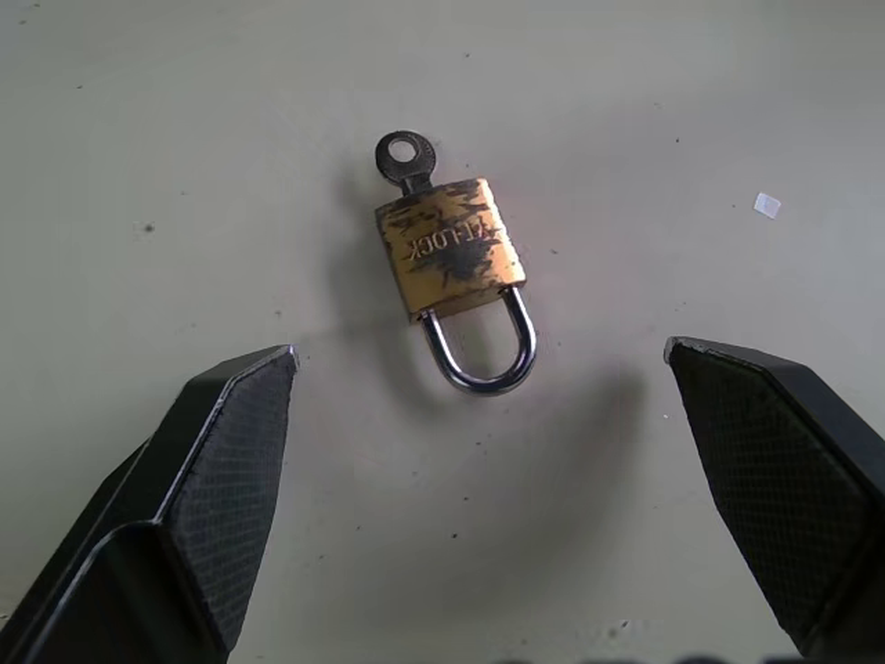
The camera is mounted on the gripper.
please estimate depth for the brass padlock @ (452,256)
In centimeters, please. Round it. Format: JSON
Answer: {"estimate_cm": 10}
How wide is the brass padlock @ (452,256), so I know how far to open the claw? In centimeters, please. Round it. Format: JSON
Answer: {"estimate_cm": 2}
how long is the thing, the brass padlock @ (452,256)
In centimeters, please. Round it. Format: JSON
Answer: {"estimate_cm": 6}
